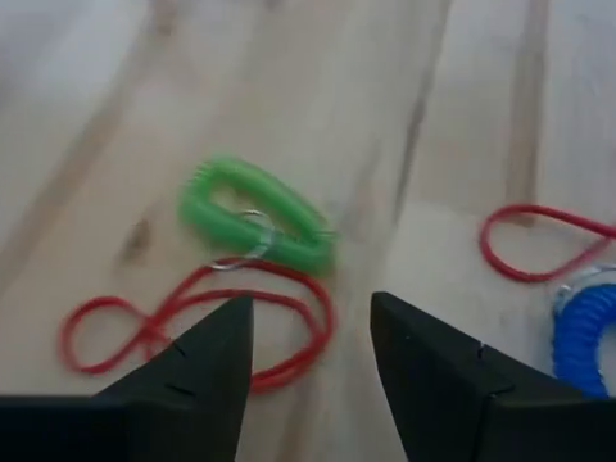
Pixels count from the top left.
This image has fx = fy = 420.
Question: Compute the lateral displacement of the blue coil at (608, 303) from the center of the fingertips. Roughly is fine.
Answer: right by 8 centimeters

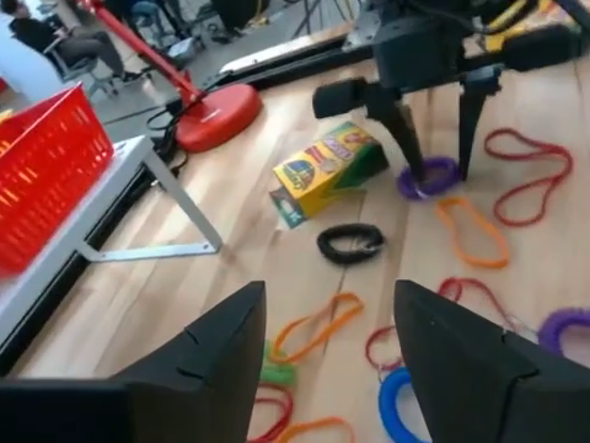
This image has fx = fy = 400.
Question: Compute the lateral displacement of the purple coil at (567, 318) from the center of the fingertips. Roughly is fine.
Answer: right by 14 centimeters

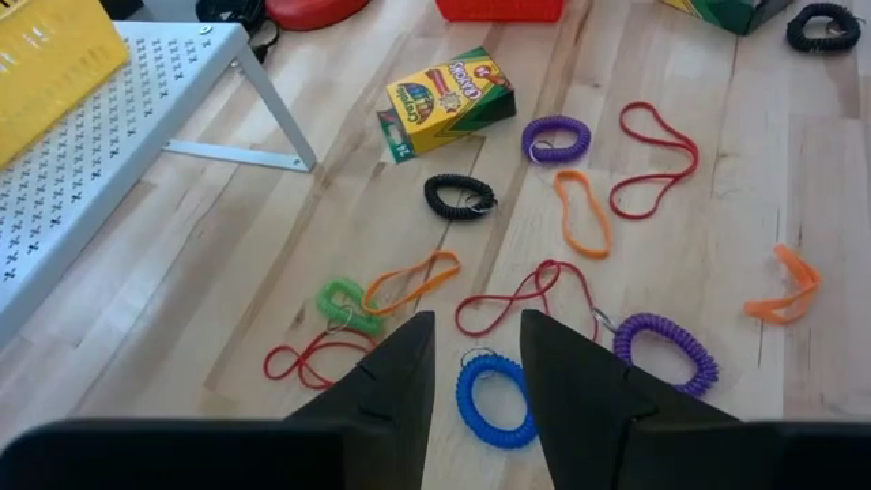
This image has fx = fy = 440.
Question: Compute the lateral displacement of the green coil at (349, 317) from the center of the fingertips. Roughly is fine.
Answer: left by 7 centimeters

